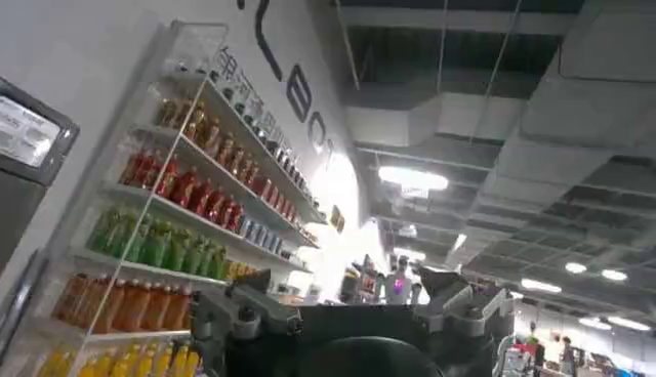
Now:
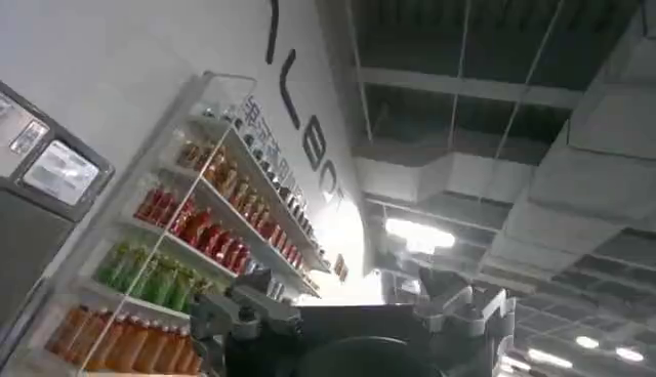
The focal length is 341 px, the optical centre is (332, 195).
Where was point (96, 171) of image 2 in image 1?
[57, 130]
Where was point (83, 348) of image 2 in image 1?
[88, 313]
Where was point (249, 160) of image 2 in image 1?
[232, 115]
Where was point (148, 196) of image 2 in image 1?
[130, 160]
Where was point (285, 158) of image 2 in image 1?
[270, 111]
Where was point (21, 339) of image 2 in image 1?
[25, 309]
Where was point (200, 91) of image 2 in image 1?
[170, 44]
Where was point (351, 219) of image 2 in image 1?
[343, 169]
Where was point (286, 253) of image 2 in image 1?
[280, 208]
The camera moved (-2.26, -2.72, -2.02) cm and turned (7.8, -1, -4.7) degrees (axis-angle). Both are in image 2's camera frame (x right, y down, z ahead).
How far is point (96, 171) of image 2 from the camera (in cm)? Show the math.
In image 1: (57, 130)
Lens distortion: small
With the camera's turn undone = (57, 130) rotated by (-7.8, 1, 4.7) degrees = (76, 156)
Disparity in x = 76 - 96 = -20 px
Pixels from centre = 76 - 332 = -256 px
Depth = (focal length × move right - pixels from centre × move ahead) / disparity = (341 × (-2.26) - (-256) × (-2.02)) / (-20) = (-770.66 - 517.12) / (-20) = -1287.78 / (-20) = 64.4 cm
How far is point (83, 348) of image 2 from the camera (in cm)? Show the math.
In image 1: (88, 313)
Lens distortion: small
With the camera's turn undone = (88, 313) rotated by (-7.8, 1, 4.7) degrees = (73, 344)
Disparity in x = 73 - 83 = -10 px
Pixels from centre = 73 - 332 = -259 px
Depth = (focal length × move right - pixels from centre × move ahead) / disparity = (341 × (-2.26) - (-259) × (-2.02)) / (-10) = (-770.66 - 523.18) / (-10) = -1293.84 / (-10) = 129.4 cm
